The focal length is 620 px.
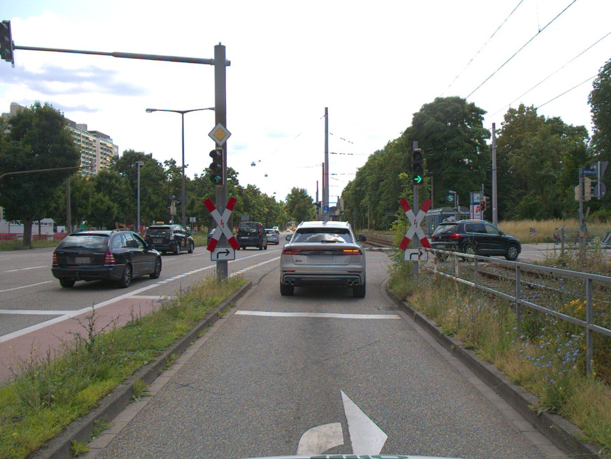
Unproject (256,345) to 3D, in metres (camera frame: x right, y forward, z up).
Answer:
(-0.66, 8.35, -1.49)

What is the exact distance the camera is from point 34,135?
2091 inches

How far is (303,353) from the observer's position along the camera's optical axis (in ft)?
25.7

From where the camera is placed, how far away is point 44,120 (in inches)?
2078

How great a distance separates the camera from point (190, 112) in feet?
158

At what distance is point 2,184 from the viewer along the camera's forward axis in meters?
51.4

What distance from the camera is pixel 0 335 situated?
29.8ft

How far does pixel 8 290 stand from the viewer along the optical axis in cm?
1521

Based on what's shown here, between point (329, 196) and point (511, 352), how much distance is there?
4386 cm

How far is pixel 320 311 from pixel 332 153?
129 ft

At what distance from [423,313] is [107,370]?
6.38 metres

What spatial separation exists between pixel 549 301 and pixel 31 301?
35.0 feet

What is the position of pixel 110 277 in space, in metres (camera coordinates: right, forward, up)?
(-4.67, 14.95, -1.09)

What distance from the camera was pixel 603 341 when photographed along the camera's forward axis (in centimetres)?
594

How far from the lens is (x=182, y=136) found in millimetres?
48255

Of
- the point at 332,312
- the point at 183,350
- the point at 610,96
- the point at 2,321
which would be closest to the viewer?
the point at 183,350

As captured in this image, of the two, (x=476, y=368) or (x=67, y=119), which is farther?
(x=67, y=119)

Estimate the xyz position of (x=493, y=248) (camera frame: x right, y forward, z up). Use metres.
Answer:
(7.96, 25.77, -0.74)

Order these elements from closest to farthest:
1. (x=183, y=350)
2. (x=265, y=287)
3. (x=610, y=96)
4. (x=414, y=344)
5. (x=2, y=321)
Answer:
(x=183, y=350)
(x=414, y=344)
(x=2, y=321)
(x=265, y=287)
(x=610, y=96)

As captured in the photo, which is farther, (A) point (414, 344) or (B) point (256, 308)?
(B) point (256, 308)

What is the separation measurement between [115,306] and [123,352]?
641 cm

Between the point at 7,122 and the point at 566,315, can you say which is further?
the point at 7,122

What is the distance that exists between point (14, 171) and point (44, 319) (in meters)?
45.0
